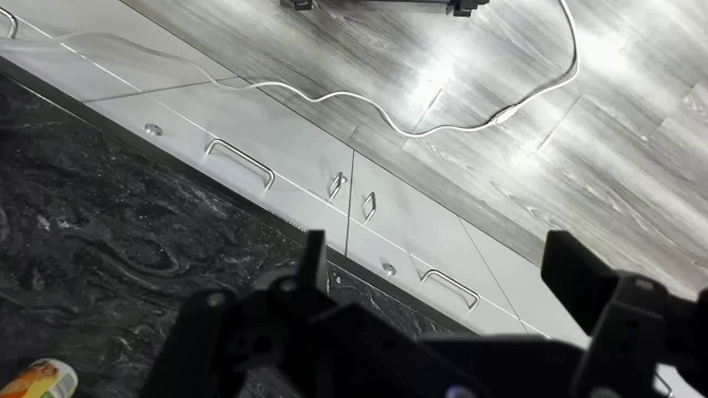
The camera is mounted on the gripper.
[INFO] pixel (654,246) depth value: 121.5 cm
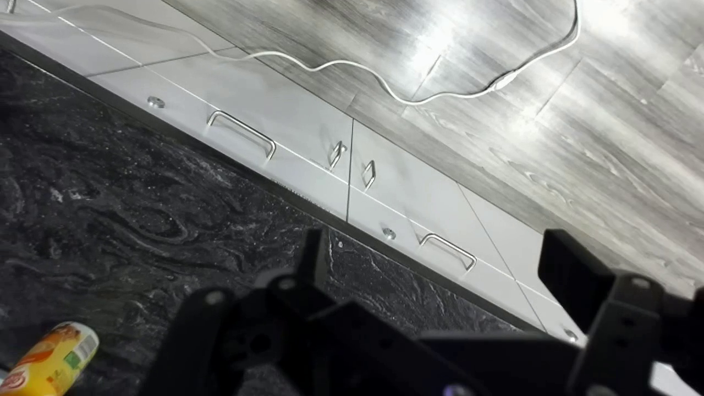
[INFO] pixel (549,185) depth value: 118.6 cm
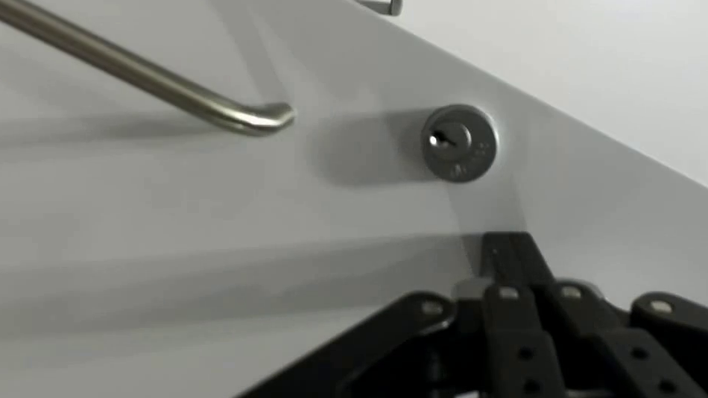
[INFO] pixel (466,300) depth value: 13.0 cm
